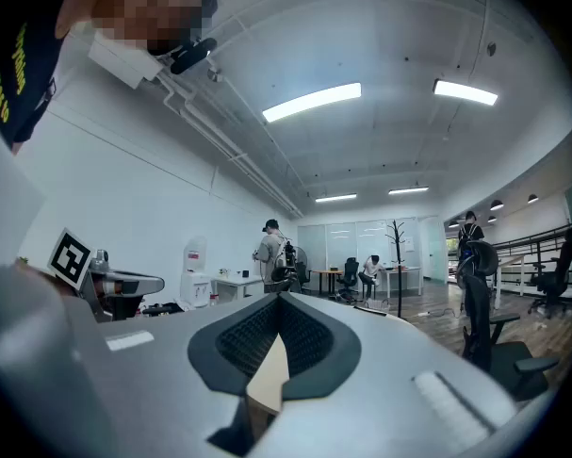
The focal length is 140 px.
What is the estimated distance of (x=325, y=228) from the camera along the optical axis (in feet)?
16.964

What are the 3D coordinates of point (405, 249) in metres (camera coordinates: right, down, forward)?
(3.961, 0.699, 3.928)

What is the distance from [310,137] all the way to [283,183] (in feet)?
6.028

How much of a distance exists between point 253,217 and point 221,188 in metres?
1.093

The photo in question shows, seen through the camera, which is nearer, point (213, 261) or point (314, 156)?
point (213, 261)

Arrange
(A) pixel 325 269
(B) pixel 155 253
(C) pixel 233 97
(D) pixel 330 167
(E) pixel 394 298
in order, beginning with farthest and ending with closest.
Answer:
(A) pixel 325 269
(D) pixel 330 167
(E) pixel 394 298
(C) pixel 233 97
(B) pixel 155 253

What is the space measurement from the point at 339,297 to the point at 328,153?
3.784m

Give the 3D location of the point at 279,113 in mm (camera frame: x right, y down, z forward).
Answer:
(-73, -1432, 1462)

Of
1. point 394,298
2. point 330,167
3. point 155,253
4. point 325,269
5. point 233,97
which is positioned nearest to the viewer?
point 155,253

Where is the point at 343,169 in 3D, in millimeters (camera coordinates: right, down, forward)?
(1787, -1837, 4029)

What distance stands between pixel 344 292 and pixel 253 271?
2.700m

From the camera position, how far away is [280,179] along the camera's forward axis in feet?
14.112

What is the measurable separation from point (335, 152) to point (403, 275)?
4.323 metres

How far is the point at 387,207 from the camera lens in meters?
4.449

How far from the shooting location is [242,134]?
7.778 feet

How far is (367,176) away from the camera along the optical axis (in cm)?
386.6

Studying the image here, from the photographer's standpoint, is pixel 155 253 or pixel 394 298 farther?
pixel 394 298

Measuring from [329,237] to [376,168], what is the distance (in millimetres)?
2810

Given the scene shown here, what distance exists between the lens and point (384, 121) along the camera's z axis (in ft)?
7.215

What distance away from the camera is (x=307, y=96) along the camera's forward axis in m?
1.224

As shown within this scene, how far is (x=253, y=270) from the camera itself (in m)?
3.205

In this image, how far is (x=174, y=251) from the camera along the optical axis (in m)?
1.586
